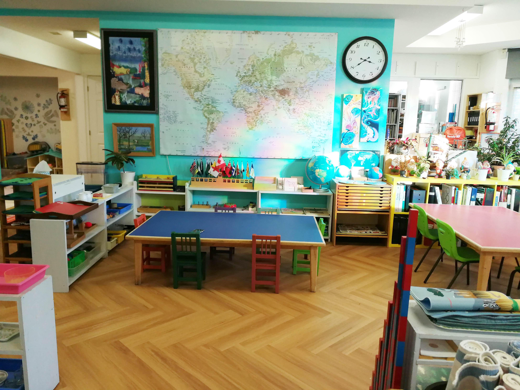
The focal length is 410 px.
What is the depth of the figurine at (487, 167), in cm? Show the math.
Opposite edges: (482, 162), (490, 177)
Physical span ≈ 19.2 cm
Span in the image = √((490 - 482)² + (177 - 162)²) = 17 px
Depth = focal length · physical span / span in the image = 410 · 19.2 / 17 = 463.1 cm
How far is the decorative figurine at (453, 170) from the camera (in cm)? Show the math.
Opposite edges: (453, 159), (453, 177)
Physical span ≈ 19.6 cm
Span in the image = 177 - 159 = 18 px
Depth = focal length · physical span / span in the image = 410 · 19.6 / 18 = 446.4 cm
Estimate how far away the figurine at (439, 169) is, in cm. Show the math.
Opposite edges: (439, 158), (439, 177)
Physical span ≈ 20.7 cm
Span in the image = 177 - 158 = 19 px
Depth = focal length · physical span / span in the image = 410 · 20.7 / 19 = 446.7 cm
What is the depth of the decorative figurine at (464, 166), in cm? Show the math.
Opposite edges: (464, 157), (466, 179)
Physical span ≈ 24.0 cm
Span in the image = √((466 - 464)² + (179 - 157)²) = 22 px
Depth = focal length · physical span / span in the image = 410 · 24.0 / 22 = 447.3 cm
